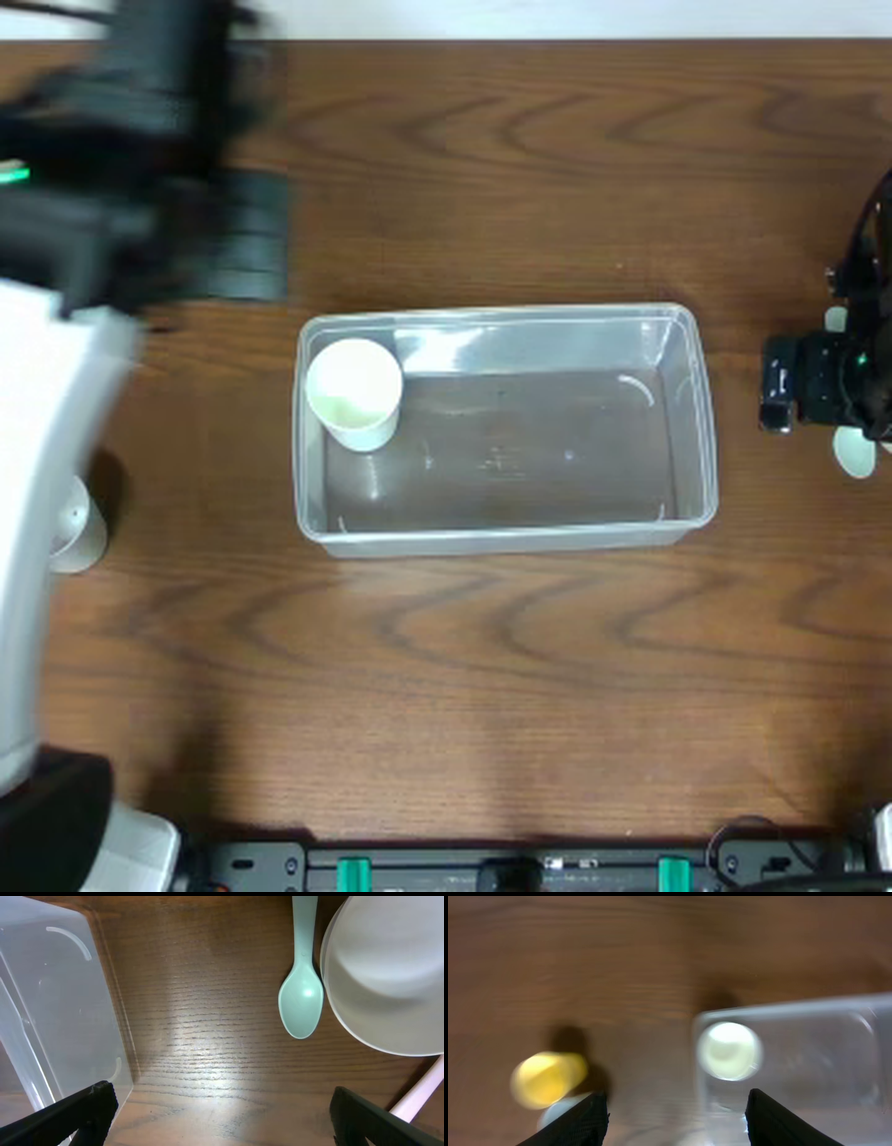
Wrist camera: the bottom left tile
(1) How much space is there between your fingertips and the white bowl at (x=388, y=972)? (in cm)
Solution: 15.9 cm
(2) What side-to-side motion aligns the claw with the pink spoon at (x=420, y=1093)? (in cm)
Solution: right 17.2 cm
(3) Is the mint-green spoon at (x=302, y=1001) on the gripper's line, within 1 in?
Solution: no
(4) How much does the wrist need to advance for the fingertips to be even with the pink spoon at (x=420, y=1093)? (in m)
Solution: 0.077 m
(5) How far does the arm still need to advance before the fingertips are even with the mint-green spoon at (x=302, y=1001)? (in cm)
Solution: 8.9 cm
